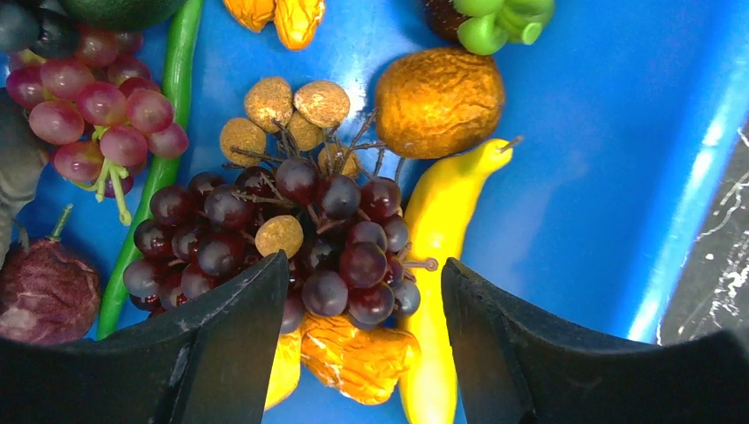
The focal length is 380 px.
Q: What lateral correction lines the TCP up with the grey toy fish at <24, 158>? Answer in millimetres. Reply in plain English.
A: Lining my fingers up with the grey toy fish at <24, 158> takes a sideways move of 145 mm to the left.
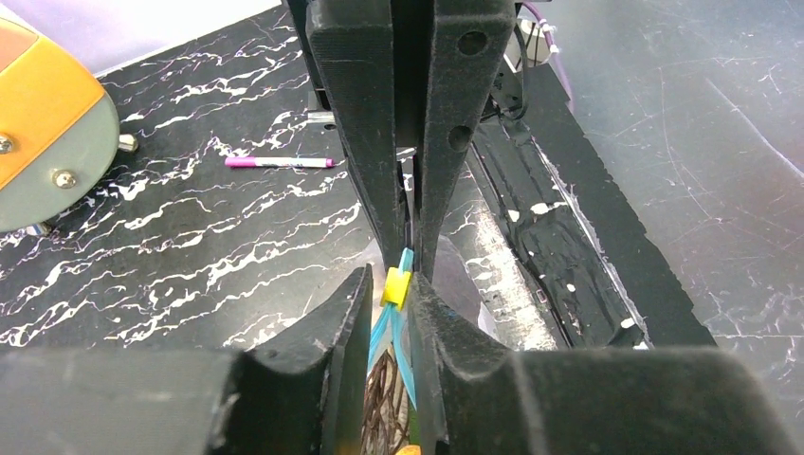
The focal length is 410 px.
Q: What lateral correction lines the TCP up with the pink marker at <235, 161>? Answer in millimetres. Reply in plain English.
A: Lining my fingers up with the pink marker at <235, 161> takes a sideways move of 203 mm to the left.
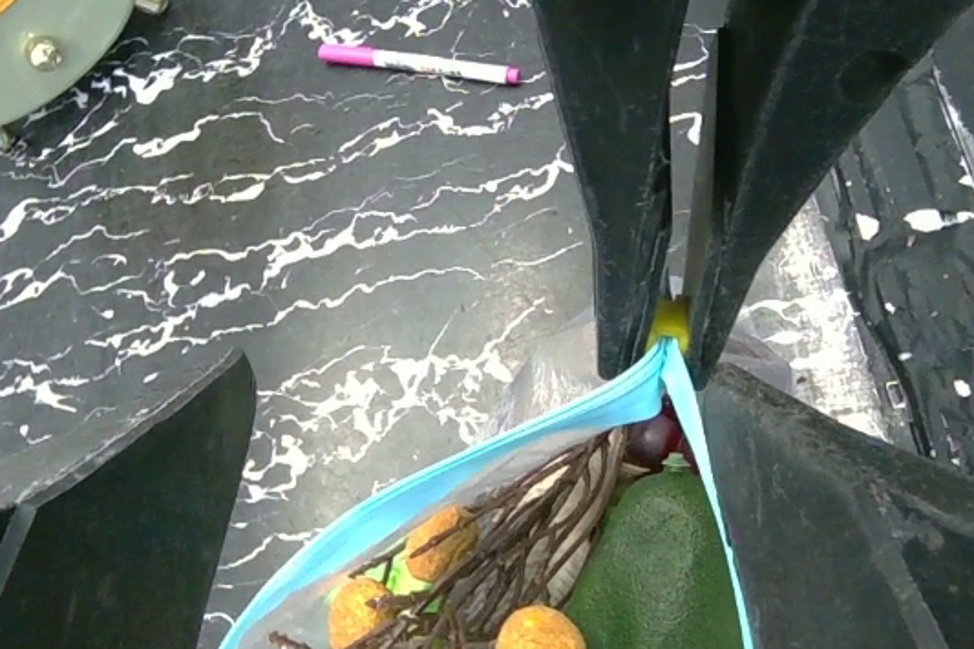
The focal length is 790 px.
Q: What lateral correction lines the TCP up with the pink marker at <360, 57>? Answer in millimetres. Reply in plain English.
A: Lining my fingers up with the pink marker at <360, 57> takes a sideways move of 83 mm to the left.
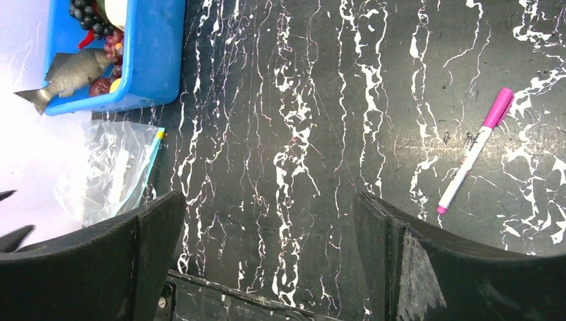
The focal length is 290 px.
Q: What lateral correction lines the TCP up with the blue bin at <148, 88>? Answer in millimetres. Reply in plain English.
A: Lining my fingers up with the blue bin at <148, 88> takes a sideways move of 213 mm to the left.
